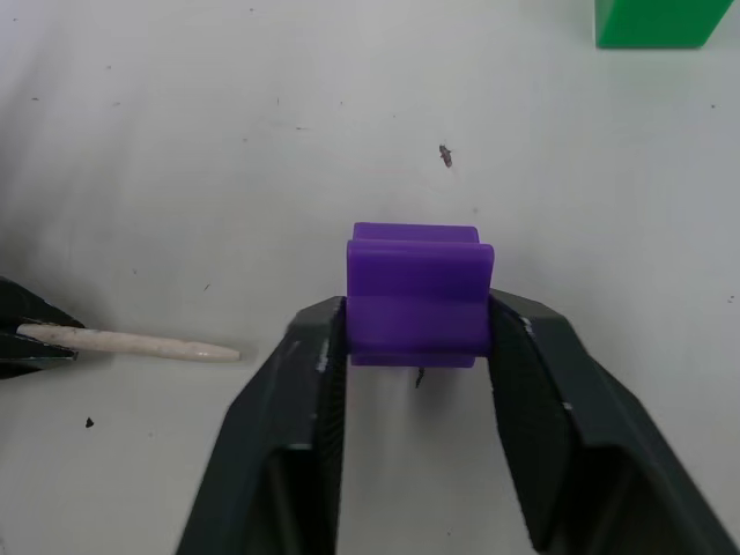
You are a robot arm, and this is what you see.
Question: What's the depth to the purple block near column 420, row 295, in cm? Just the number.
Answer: 9.0

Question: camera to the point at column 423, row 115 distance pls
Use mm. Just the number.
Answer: 142

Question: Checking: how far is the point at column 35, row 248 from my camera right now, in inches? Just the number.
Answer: 5.4

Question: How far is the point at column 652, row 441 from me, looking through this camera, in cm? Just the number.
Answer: 6.2

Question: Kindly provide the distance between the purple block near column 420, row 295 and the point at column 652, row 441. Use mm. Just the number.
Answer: 45

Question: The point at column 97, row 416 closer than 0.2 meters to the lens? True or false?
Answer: true

